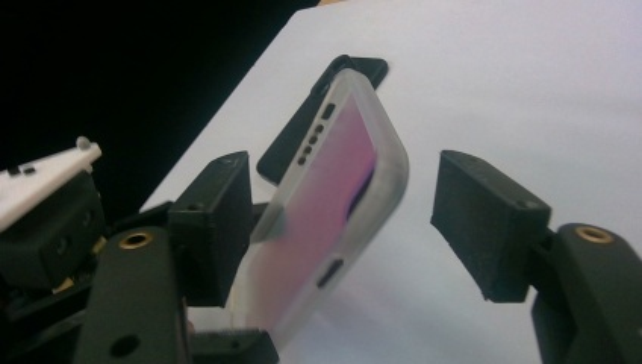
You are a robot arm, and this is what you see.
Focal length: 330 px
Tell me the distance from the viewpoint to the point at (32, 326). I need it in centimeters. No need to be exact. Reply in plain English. Measured from the camera, the point at (32, 326) is 14 centimeters away.
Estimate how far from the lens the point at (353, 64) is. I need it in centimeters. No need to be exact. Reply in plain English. The estimated depth of the point at (353, 64) from the camera is 36 centimeters.
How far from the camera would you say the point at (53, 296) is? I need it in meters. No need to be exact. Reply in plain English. The estimated depth of the point at (53, 296) from the camera is 0.15 meters.
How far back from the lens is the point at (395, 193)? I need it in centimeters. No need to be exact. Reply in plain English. The z-distance from the camera to the point at (395, 193) is 9 centimeters.
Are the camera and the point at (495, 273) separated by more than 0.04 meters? yes
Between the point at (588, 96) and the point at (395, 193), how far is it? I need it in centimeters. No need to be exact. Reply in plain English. The point at (588, 96) lies at a distance from the point at (395, 193) of about 20 centimeters.
